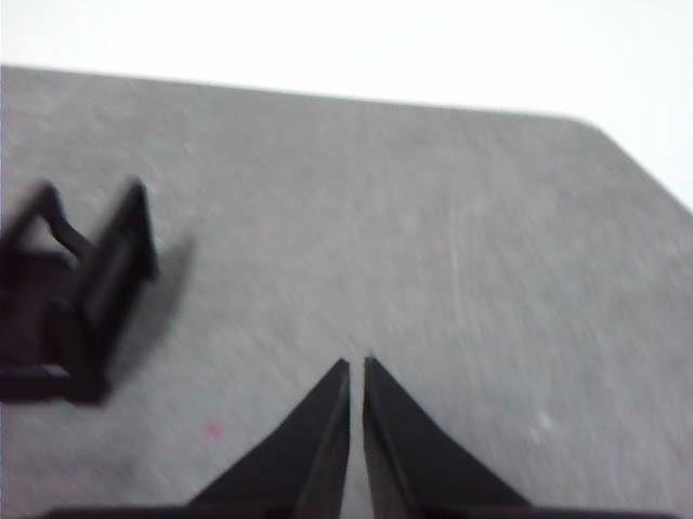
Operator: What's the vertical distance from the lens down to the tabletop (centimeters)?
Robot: 24.2
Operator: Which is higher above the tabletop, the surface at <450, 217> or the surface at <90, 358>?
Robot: surface at <90, 358>
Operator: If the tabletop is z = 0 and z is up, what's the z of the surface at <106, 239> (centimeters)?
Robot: 7.5
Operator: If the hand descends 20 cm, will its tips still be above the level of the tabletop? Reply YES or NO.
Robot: NO.
